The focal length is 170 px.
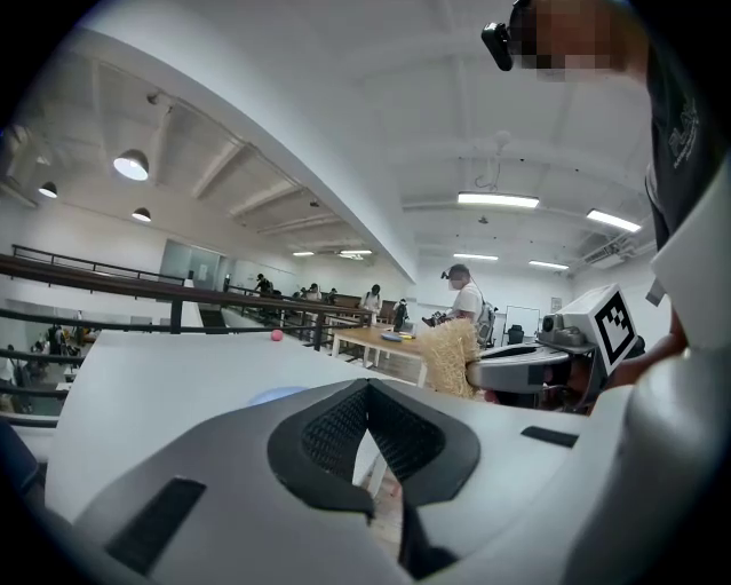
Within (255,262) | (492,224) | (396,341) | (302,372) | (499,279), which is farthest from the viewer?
(255,262)

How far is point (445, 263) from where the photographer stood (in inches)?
214.13

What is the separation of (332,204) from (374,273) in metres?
4.207

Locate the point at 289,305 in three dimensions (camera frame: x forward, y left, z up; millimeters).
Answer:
(1381, 633, -105)

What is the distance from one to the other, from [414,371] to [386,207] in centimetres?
309.9

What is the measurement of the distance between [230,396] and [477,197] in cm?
296.3

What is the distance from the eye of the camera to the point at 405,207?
368.8cm

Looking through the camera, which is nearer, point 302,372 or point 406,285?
point 302,372

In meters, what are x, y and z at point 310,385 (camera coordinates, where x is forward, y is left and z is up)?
(0.556, 0.195, -0.330)

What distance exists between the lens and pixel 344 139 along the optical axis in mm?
1652

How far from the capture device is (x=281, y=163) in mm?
1195

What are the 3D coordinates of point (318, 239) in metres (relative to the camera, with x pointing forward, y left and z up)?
(6.143, 1.733, 1.954)

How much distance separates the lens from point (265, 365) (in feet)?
2.021

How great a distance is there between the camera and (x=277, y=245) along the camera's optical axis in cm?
598.9

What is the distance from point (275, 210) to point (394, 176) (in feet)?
12.016

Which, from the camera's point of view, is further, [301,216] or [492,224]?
[301,216]

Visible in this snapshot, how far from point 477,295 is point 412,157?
2506 millimetres

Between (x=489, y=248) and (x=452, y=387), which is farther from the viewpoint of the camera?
(x=489, y=248)

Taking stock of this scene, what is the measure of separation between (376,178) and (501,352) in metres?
3.006

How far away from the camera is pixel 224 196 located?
3.907 meters

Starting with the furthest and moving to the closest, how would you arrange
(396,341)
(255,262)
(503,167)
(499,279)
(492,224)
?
(255,262), (499,279), (492,224), (503,167), (396,341)

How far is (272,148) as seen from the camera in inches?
40.19

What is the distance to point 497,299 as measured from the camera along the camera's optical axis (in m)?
4.598
